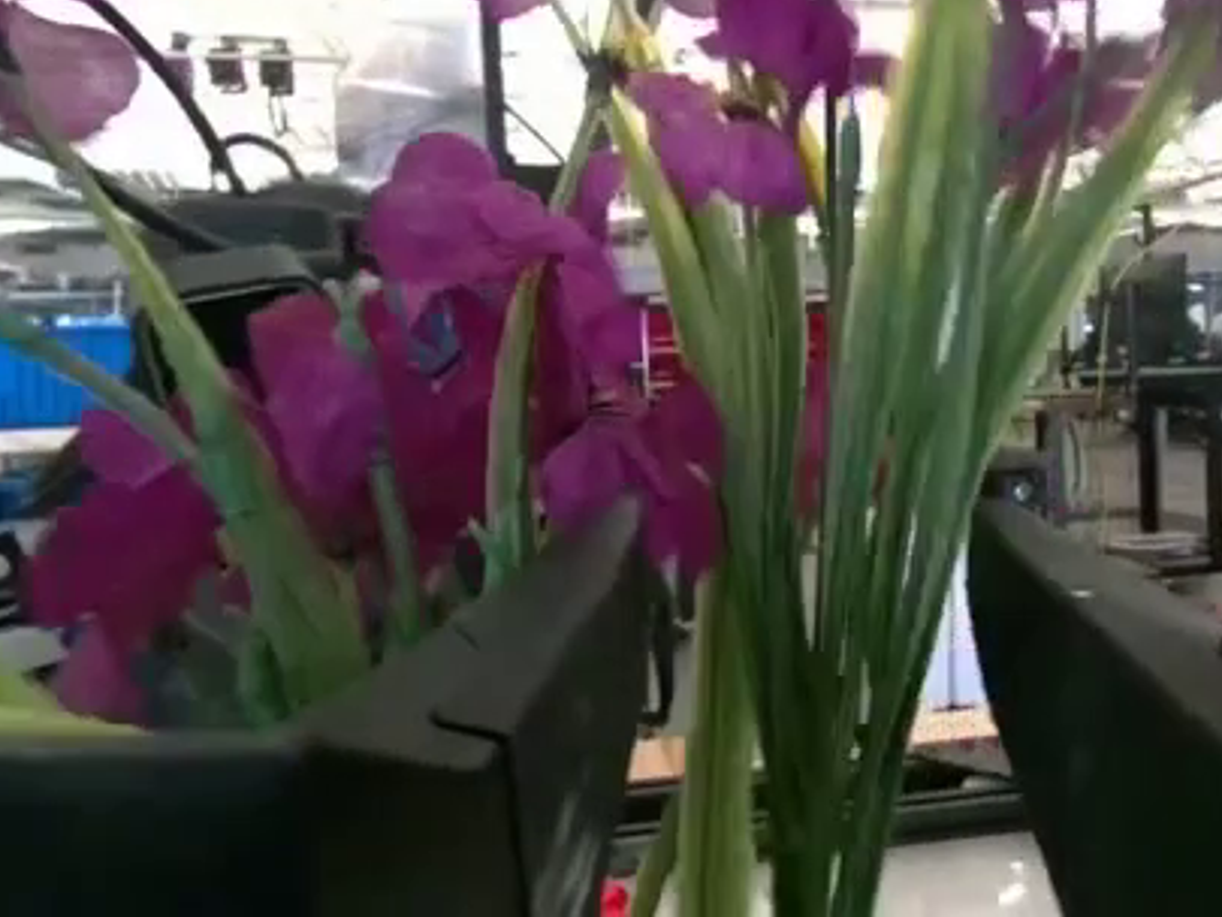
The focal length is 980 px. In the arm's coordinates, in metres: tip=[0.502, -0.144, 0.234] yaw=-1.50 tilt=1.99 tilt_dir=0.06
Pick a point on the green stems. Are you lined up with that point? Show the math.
Green stems: pixel (782, 583)
Going straight down, the gripper lands at: (814, 544)
Offset right in the picture ~ -0.004 m
Offset up in the picture ~ 0.004 m
Picture right, in the arm's axes = (cos(yaw), sin(yaw)) = (cos(-1.50), sin(-1.50)) = (0.071, -0.997)
Picture up, in the arm's axes = (-sin(yaw), cos(yaw)) = (0.997, 0.071)
Move = offset right * picture right + offset up * picture up = -0.004 * (0.071, -0.997) + 0.004 * (0.997, 0.071) = (0.004, 0.004) m
Target = tip + move = (0.502, -0.144) + (0.004, 0.004) = (0.506, -0.140) m
Length of the move = sqrt(0.004**2 + 0.004**2) = 0.006 m
Lined up (within 0.02 m)? 0.006 < 0.02, so yes
